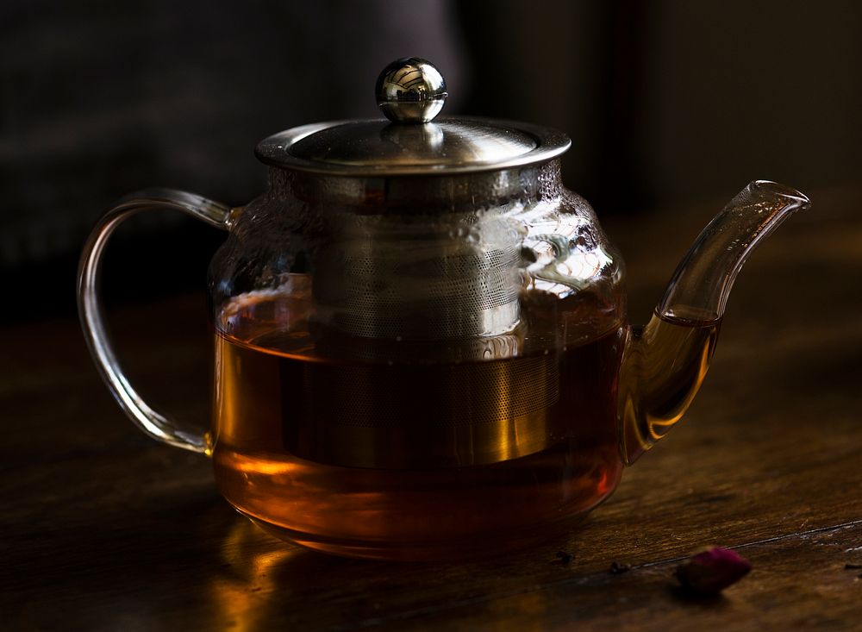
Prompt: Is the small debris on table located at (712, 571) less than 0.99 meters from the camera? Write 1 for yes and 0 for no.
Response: 1

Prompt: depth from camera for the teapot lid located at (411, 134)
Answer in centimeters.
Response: 41.0 centimeters, roughly.

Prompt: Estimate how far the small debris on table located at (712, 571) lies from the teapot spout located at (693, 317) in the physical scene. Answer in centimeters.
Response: Best guess: 6.8 centimeters.

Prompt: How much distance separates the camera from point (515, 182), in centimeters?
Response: Close to 41.2 centimeters.

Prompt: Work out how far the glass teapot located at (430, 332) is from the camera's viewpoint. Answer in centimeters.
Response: Approximately 40.1 centimeters.

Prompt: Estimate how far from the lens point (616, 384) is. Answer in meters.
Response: Around 0.433 meters.

